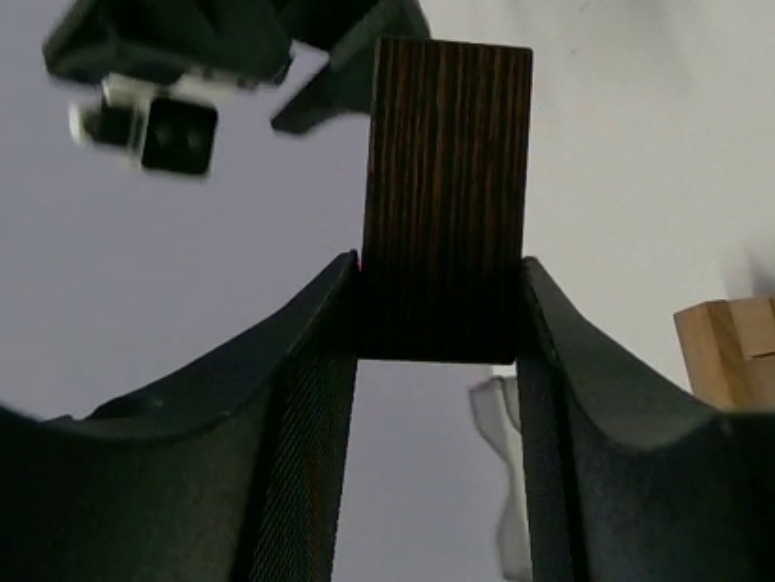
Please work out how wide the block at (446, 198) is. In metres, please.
about 0.029 metres
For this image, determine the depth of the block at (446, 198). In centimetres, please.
about 13.8 centimetres
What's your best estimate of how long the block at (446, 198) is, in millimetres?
about 59 millimetres
